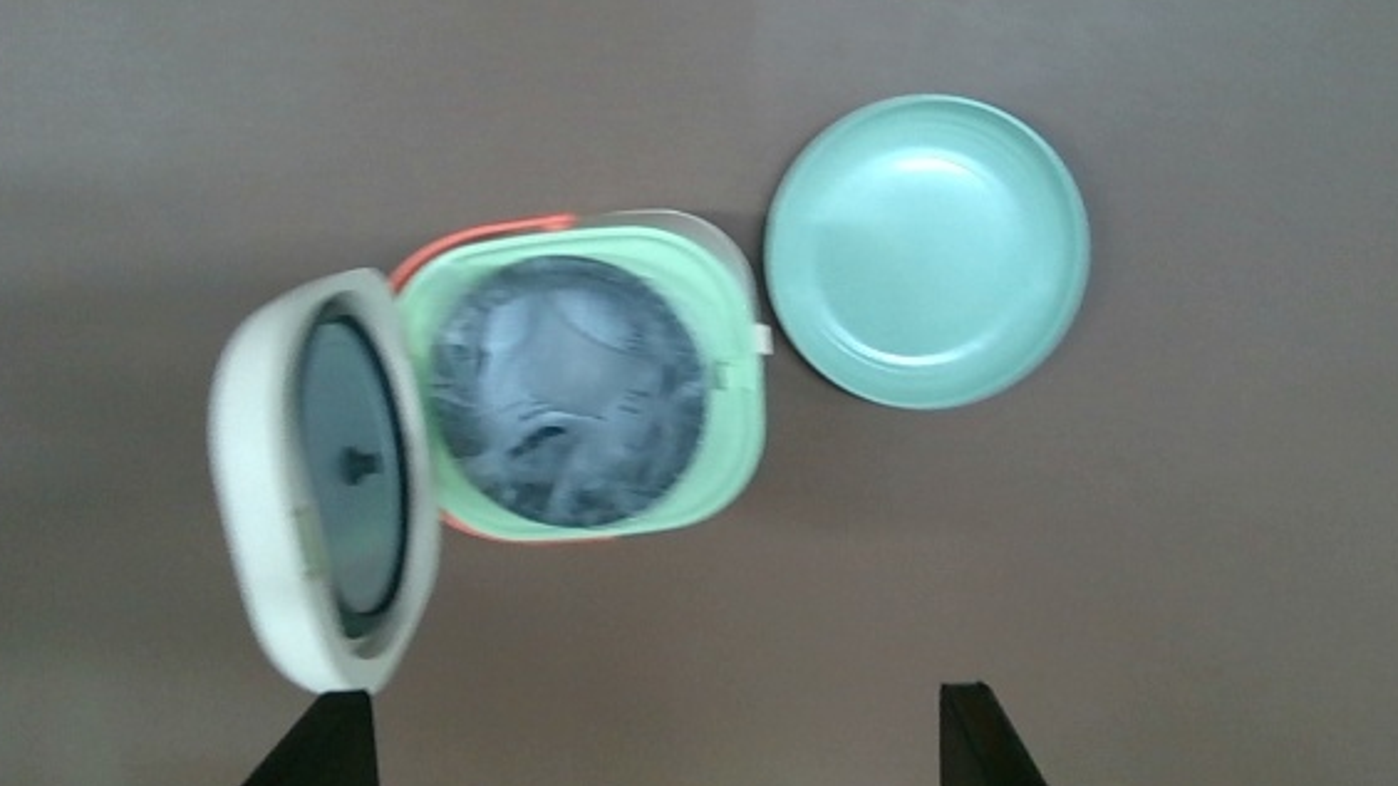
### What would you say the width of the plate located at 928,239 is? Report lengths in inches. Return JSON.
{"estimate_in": 8.0}

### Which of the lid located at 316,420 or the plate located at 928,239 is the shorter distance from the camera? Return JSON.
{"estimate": "lid"}

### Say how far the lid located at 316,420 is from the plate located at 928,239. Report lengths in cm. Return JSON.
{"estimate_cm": 39.0}

